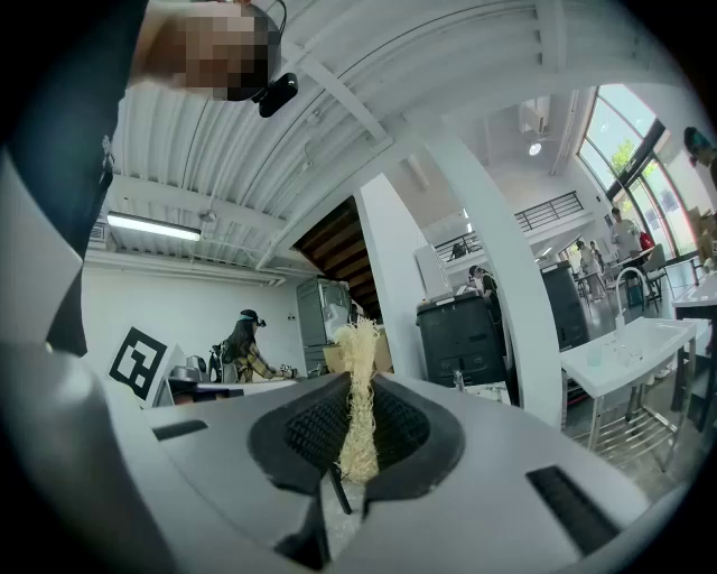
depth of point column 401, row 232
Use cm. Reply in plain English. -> The z-distance from the camera to point column 401, row 232 is 228.3 cm.
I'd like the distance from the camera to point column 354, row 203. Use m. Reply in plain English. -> From where the picture was taken, point column 354, row 203 is about 1.968 m away.
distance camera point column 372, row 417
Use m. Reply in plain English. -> The range from the camera to point column 372, row 417 is 0.089 m.
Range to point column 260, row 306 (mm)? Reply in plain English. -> Point column 260, row 306 has a depth from the camera of 3286 mm.
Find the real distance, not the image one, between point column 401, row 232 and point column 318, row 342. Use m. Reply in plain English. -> The segment joining point column 401, row 232 and point column 318, row 342 has a length of 1.824 m.
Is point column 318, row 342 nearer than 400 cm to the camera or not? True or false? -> True.
